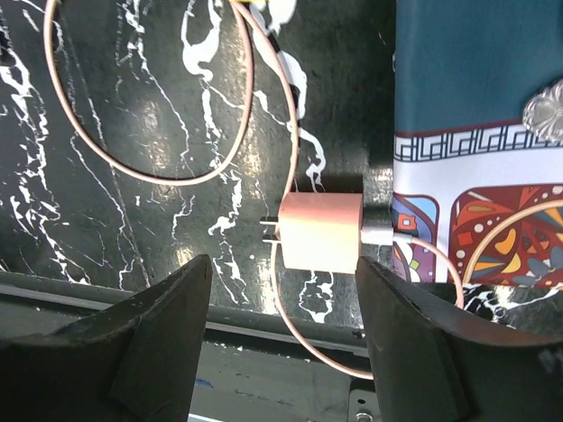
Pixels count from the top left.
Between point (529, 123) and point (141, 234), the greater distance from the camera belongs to point (141, 234).
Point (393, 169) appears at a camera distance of 17.5 cm.
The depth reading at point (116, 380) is 6.7 cm.
